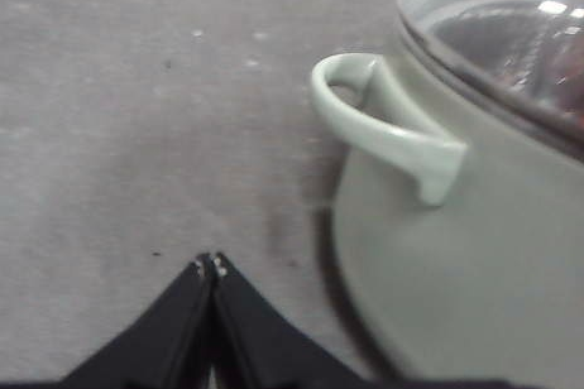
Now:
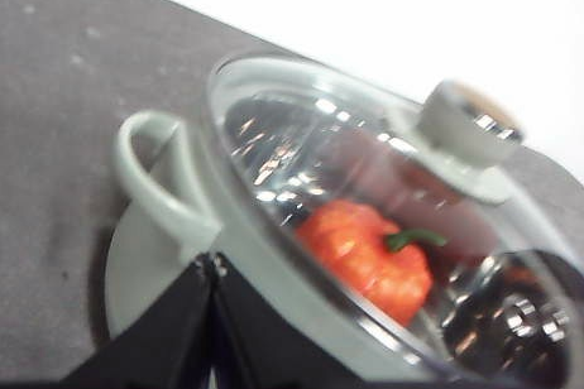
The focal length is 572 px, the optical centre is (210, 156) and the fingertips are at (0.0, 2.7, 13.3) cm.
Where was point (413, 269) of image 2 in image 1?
out of view
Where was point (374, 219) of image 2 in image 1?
out of view
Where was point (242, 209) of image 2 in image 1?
[491, 114]
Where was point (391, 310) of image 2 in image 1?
out of view
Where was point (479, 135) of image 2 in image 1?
out of view
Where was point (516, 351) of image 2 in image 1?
out of view
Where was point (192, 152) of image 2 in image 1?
[403, 81]
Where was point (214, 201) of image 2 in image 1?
[448, 120]
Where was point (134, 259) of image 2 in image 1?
[366, 221]
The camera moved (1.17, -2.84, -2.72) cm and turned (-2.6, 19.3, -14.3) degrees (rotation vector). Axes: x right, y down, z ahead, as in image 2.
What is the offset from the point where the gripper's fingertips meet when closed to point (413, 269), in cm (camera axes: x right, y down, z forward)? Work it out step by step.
In image 1: out of view, so can't triangulate
Depth ≈ 31.6 cm
Right of the camera = (x - centre x) × depth / focal length = (413 - 210) × 31.6 / 572 = 11.2 cm
Down from the camera = (y - centre y) × depth / focal length = (269 - 156) × 31.6 / 572 = 6.2 cm
Offset = (right, down, depth) - fingertips = (11.2, 6.2, 31.6) - (0.0, 2.7, 13.3) = (11.2, 3.5, 18.3) cm
Would the fingertips close on that exact spot? no
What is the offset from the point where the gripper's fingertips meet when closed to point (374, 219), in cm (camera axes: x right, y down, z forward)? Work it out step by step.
In image 1: out of view, so can't triangulate
Depth ≈ 33.2 cm
Right of the camera = (x - centre x) × depth / focal length = (374 - 210) × 33.2 / 572 = 9.5 cm
Down from the camera = (y - centre y) × depth / focal length = (219 - 156) × 33.2 / 572 = 3.7 cm
Offset = (right, down, depth) - fingertips = (9.5, 3.7, 33.2) - (0.0, 2.7, 13.3) = (9.5, 1.0, 19.9) cm
Would the fingertips close on that exact spot? no
